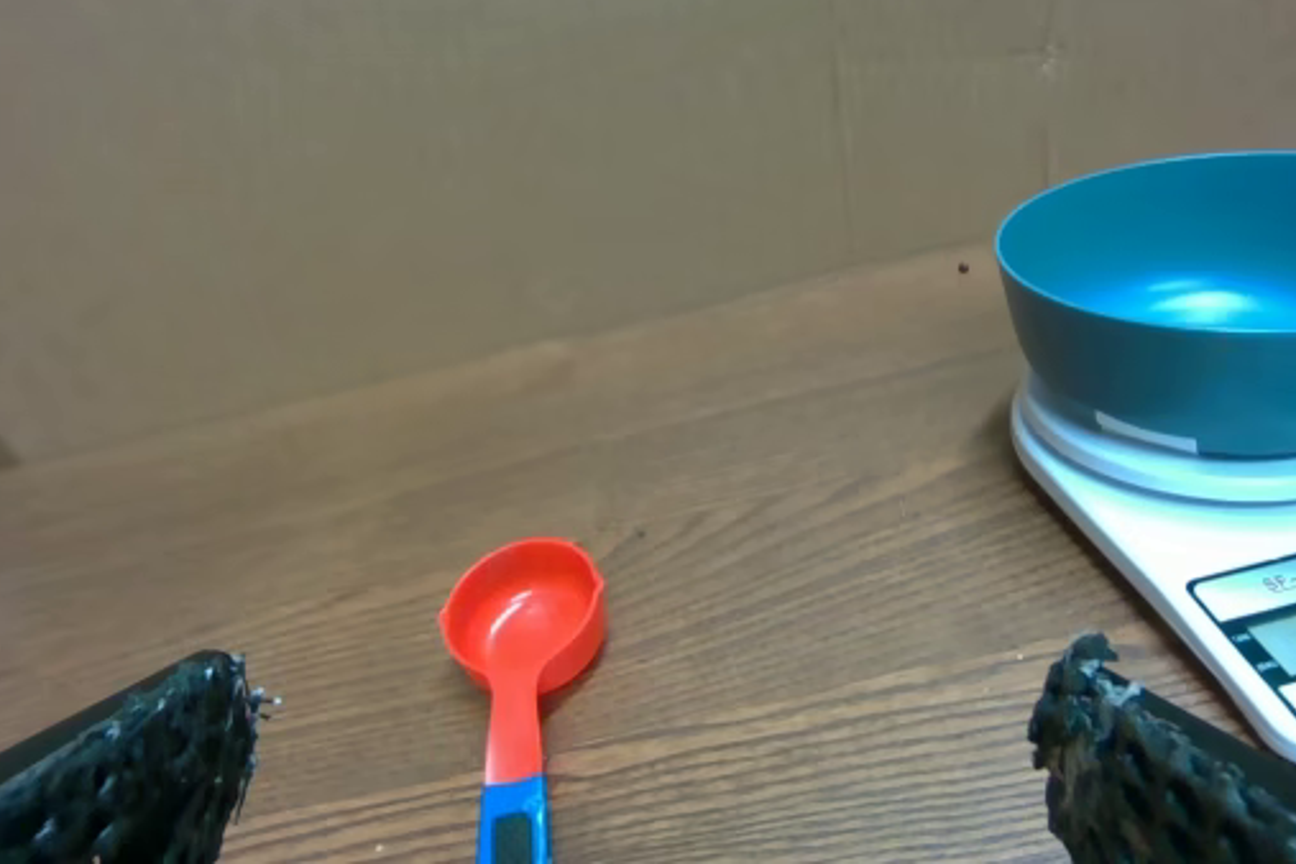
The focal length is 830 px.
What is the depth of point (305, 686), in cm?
35.8
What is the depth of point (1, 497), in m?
0.597
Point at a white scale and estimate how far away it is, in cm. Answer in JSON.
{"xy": [1294, 555], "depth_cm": 27.5}
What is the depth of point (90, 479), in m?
0.590
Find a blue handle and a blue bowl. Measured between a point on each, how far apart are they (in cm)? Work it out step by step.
Blue handle: at (515, 814), depth ~ 26.1 cm
Blue bowl: at (1243, 285), depth ~ 37.3 cm
Gap across the image ~ 36.1 cm
Depth gap = 37.3 - 26.1 = 11.2 cm
Total distance = sqrt(gap across the image**2 + depth gap**2) = sqrt(36.1**2 + 11.2**2) = 37.8 cm
